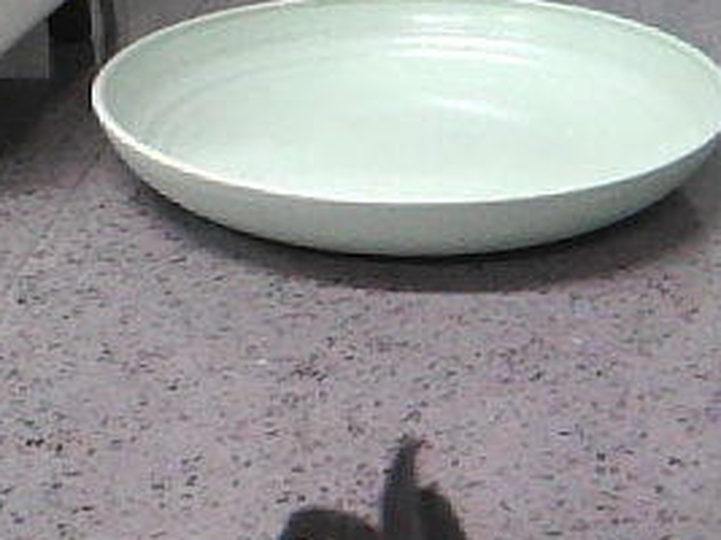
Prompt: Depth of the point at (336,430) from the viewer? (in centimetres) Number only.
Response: 29.1

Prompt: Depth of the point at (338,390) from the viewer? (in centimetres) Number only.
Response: 30.5

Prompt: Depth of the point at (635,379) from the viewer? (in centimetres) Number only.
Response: 30.9

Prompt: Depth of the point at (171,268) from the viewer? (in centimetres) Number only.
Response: 36.2

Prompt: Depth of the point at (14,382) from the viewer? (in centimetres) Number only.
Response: 31.0

